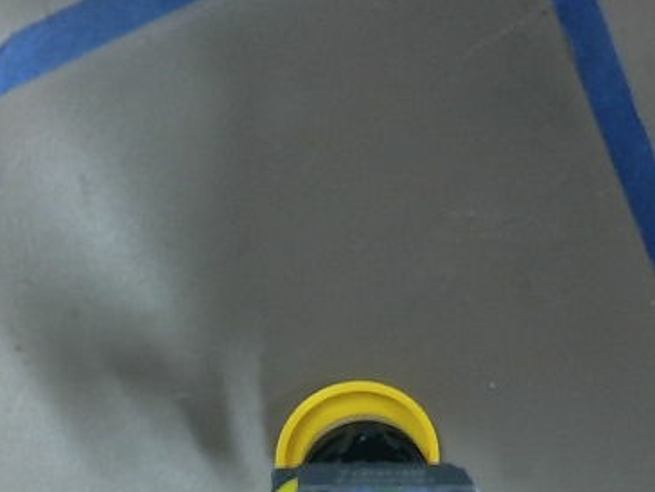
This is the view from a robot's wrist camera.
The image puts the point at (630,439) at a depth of 8.1 in.
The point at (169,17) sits 7.3 in from the camera.
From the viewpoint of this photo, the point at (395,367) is 7.9 in away.
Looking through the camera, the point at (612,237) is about 7.9 in away.
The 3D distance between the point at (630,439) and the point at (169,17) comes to 5.9 in.
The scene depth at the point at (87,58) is 7.3 in.
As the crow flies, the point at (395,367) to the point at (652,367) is 2.5 in.
